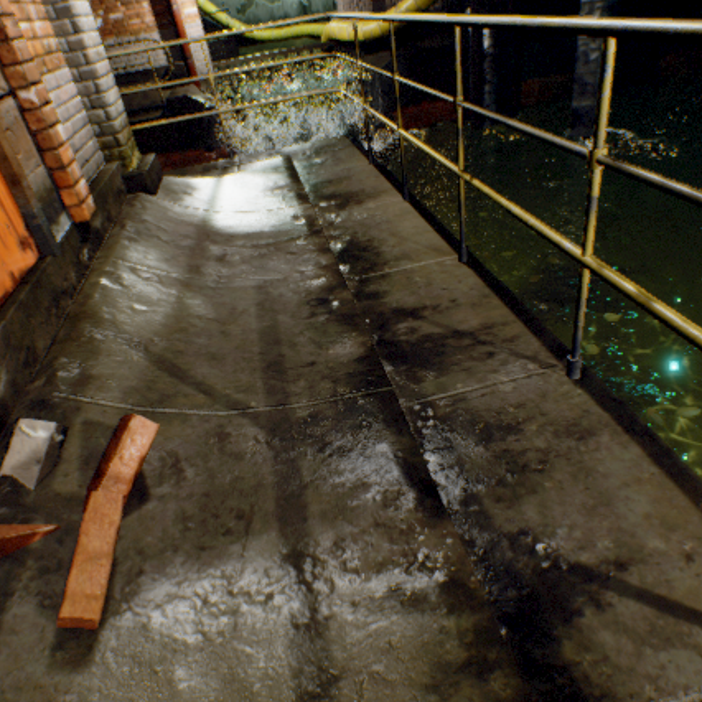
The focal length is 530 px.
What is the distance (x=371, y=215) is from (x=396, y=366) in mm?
2030

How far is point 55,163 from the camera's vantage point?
264cm

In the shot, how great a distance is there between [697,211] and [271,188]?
13.1m

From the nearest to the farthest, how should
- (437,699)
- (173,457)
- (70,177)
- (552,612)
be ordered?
(437,699)
(552,612)
(173,457)
(70,177)

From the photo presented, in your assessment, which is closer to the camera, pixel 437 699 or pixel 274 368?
pixel 437 699

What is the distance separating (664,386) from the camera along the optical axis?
9.77 m

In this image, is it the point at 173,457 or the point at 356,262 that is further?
the point at 356,262

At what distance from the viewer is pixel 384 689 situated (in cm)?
127

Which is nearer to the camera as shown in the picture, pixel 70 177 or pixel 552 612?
pixel 552 612

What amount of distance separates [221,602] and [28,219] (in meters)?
1.89

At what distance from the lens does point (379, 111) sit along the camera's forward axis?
10882 millimetres

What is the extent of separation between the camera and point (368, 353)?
2438 mm

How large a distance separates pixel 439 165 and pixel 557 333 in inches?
179

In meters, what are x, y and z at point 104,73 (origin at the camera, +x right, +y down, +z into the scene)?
(-1.78, -2.01, 3.73)

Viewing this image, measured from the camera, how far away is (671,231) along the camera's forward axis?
43.4 feet

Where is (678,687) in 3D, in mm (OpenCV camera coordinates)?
(790, 813, 1304)

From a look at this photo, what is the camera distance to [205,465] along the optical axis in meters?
1.86

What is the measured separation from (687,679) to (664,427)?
886 cm

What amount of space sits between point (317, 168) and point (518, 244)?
8.92 m

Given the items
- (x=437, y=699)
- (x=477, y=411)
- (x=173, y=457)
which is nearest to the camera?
(x=437, y=699)

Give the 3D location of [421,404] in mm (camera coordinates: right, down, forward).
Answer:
(298, 227, 2264)

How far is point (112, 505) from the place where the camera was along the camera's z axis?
144cm

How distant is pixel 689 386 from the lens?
381 inches
